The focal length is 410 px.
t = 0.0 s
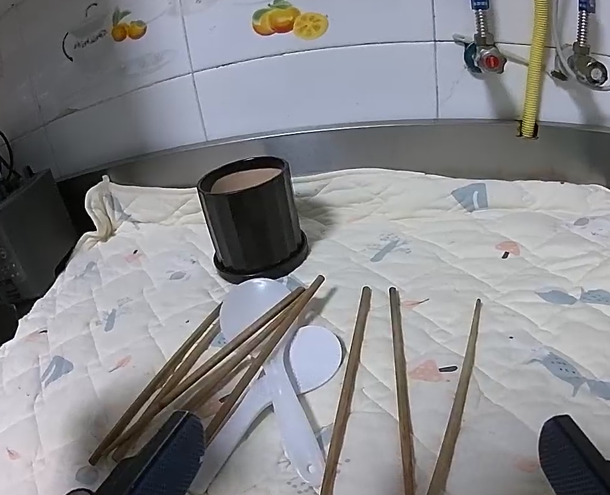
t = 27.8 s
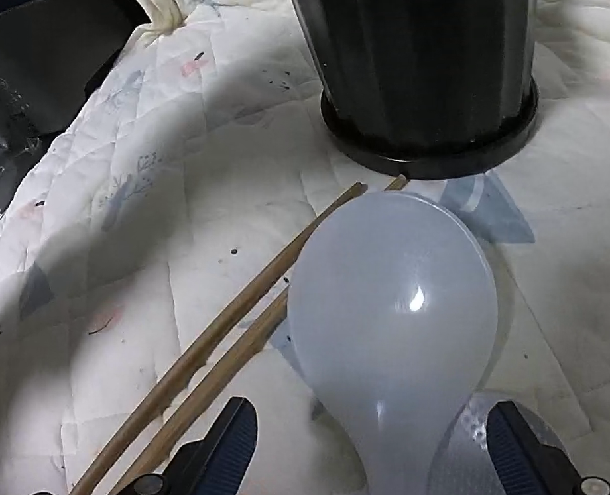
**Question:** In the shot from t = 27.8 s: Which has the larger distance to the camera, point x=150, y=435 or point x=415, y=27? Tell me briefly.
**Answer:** Point x=150, y=435 is the farther one.

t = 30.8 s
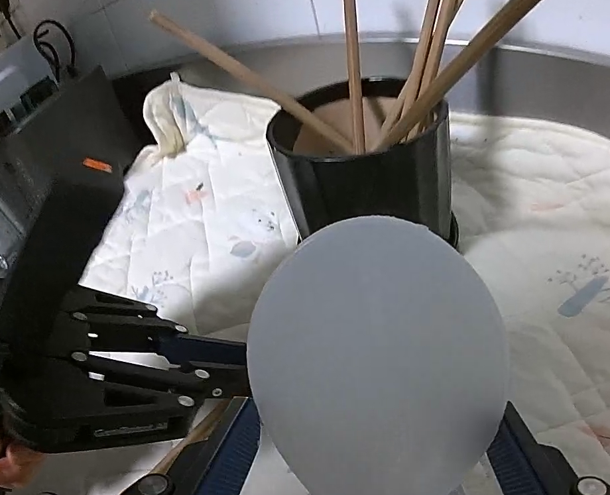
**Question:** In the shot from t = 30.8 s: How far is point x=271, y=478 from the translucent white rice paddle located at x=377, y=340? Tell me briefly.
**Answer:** About 139 mm, straight-line.

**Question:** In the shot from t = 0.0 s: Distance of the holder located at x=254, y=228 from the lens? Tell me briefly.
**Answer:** I'd say 418 mm.

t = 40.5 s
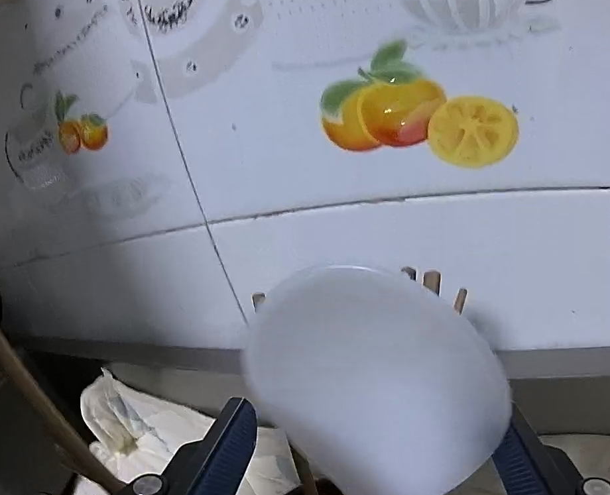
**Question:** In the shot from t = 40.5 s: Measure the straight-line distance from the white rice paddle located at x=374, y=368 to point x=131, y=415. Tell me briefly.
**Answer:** About 381 mm.

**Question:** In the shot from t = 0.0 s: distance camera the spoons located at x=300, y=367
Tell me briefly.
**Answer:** I'd estimate 327 mm.

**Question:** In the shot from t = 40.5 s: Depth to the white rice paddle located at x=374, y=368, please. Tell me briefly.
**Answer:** Its depth is about 100 mm.

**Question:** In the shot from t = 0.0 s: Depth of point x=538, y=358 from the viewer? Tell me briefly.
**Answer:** 280 mm from the camera.

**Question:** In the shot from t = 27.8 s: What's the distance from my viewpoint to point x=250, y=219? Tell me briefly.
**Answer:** Looks like 201 mm.

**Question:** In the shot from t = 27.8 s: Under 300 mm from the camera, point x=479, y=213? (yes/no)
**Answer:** Yes.

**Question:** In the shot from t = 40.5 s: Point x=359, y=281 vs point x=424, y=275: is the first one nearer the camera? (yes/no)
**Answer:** Yes.

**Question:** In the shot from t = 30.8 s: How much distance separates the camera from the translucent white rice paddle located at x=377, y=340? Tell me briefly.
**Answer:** I'd estimate 102 mm.

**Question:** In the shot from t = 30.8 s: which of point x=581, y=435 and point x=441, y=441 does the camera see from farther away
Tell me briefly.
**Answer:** Point x=581, y=435 is the more distant one.

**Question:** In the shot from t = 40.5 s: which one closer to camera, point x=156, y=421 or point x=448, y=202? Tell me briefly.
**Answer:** That would be point x=448, y=202.

